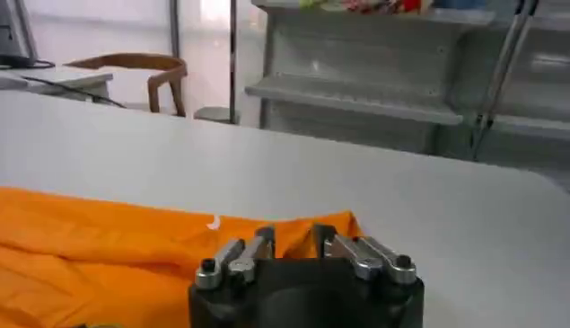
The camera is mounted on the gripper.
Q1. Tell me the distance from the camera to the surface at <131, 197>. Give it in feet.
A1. 1.2 feet

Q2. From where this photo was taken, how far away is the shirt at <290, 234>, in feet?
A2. 1.0 feet

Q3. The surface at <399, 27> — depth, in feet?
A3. 4.6 feet

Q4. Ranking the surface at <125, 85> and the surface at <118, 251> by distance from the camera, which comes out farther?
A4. the surface at <125, 85>

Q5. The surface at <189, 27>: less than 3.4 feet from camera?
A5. nope

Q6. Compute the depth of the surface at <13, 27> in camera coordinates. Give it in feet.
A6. 7.0 feet

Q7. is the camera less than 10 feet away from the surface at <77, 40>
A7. yep

